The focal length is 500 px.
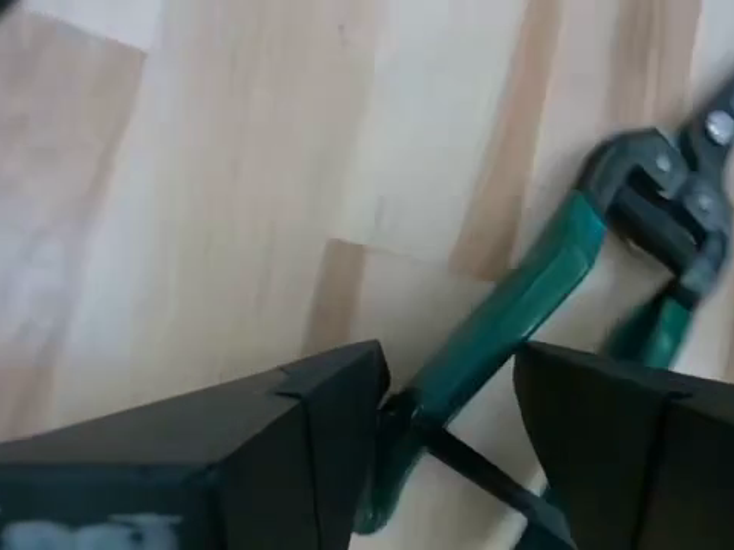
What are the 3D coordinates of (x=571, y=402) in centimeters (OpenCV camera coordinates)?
(3.5, 2.2, 8.1)

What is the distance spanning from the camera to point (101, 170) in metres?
0.09

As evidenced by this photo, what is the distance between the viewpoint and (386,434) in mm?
97

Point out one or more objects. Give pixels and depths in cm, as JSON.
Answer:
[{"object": "green-handled pruning shears", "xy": [552, 291], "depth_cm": 9.8}]

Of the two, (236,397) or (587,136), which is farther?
(587,136)

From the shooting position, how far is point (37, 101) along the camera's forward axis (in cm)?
8.5

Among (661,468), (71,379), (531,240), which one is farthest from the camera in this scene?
(531,240)

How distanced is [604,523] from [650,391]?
0.083 ft

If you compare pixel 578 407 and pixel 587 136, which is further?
pixel 587 136

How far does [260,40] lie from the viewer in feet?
0.30

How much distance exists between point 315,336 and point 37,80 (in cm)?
6.3

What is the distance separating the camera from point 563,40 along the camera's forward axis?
10.9 cm

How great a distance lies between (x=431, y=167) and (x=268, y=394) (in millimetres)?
59

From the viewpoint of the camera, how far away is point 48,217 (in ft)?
0.28

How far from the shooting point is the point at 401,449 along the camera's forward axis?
96 mm

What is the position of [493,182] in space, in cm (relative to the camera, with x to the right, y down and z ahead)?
(2.7, -2.0, 10.6)

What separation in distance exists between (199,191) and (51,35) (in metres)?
0.03

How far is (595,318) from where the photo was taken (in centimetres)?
11.8
